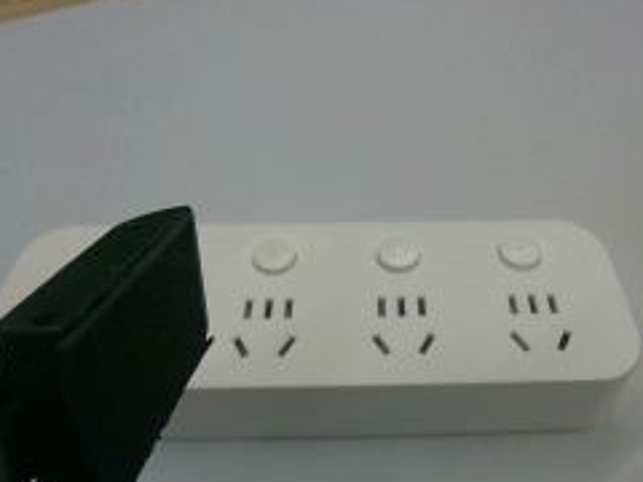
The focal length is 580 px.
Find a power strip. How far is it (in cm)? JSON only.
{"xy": [400, 328], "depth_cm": 18.1}
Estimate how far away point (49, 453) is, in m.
0.070
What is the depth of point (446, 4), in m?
0.415
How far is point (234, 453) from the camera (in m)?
0.186
